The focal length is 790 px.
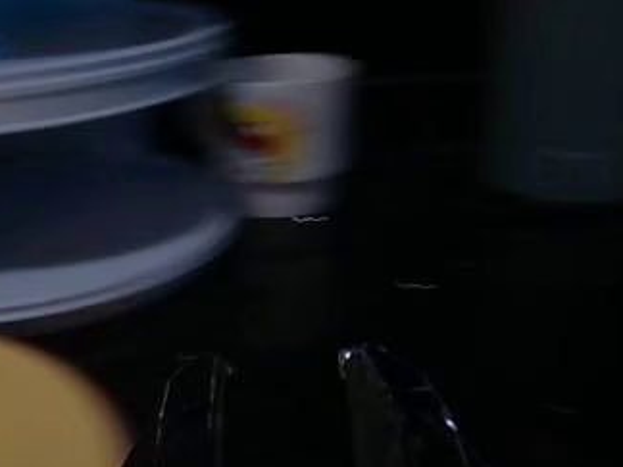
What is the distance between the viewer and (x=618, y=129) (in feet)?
1.49

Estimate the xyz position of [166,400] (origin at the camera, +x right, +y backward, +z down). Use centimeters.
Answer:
(-1.7, -9.0, 2.0)

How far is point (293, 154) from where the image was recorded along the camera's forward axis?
438mm

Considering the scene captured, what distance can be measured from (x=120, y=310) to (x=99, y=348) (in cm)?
3.1

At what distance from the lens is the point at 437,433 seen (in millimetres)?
83

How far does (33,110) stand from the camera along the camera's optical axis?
0.984ft

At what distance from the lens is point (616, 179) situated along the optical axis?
0.47 meters

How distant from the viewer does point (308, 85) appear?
16.95 inches

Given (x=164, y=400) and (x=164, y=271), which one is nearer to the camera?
(x=164, y=400)

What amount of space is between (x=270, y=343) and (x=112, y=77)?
0.13 m

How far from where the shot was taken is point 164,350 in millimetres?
327

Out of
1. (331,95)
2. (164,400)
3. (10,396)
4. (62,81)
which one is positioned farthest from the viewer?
(331,95)

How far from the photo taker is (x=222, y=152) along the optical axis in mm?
448

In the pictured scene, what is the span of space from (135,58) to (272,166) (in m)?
0.13

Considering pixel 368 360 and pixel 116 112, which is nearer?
pixel 368 360

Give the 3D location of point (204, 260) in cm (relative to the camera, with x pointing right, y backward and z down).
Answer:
(-5.4, -39.5, 1.4)

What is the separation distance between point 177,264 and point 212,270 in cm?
2.9

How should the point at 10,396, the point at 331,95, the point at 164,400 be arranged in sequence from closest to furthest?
the point at 164,400, the point at 10,396, the point at 331,95

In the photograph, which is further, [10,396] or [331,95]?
[331,95]

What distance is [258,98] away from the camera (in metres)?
0.42

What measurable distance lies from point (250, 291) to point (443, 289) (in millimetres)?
92

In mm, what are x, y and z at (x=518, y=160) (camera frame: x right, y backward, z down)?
(121, -476, -43)

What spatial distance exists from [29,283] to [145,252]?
59mm
